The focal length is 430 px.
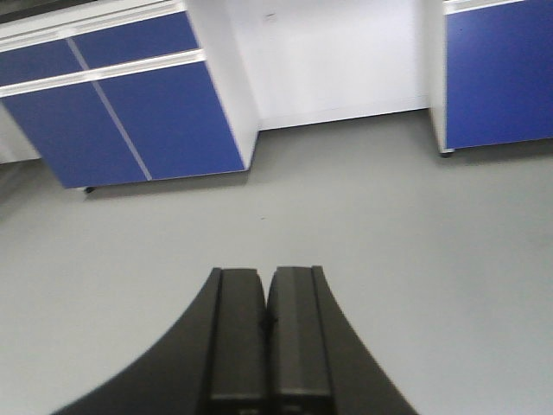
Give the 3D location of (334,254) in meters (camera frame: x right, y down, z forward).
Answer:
(0.199, 0.192, 1.226)

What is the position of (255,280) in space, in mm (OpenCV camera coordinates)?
(-3, 25, 117)

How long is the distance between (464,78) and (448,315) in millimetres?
648

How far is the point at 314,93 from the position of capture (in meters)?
1.677

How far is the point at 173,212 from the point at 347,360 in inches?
61.06

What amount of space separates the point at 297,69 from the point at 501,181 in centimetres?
79.8

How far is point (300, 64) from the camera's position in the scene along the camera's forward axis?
1.598 meters

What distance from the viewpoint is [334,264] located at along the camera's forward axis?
47.02 inches

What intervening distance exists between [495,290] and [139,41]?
3.799 feet

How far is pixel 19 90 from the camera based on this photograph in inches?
56.68

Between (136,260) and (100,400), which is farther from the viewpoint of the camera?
(136,260)

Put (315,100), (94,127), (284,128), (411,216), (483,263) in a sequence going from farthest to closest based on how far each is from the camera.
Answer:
(284,128), (315,100), (94,127), (411,216), (483,263)

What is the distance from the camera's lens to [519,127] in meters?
1.277

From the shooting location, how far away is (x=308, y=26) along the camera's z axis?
1.498 metres

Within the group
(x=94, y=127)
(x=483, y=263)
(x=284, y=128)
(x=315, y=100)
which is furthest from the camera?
(x=284, y=128)

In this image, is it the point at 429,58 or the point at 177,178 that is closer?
the point at 429,58

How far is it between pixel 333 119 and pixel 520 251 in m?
0.881

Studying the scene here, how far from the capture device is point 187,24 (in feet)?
3.944

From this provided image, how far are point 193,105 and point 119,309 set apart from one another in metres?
0.673

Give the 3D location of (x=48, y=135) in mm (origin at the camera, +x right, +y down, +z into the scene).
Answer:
(-791, -192, 1562)

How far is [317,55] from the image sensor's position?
5.146 feet

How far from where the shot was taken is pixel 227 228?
143.9cm

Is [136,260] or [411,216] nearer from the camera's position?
[411,216]
